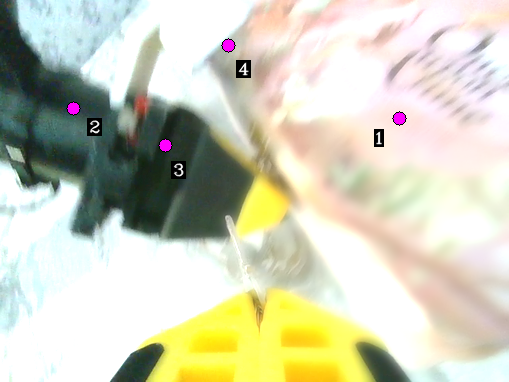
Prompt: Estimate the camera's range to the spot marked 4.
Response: roughly 0.195m

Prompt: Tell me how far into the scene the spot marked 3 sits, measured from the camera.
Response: roughly 0.138m

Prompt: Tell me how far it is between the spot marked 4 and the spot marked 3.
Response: roughly 0.095m

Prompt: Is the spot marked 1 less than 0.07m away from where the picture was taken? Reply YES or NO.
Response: NO

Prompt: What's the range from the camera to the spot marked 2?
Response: roughly 0.141m

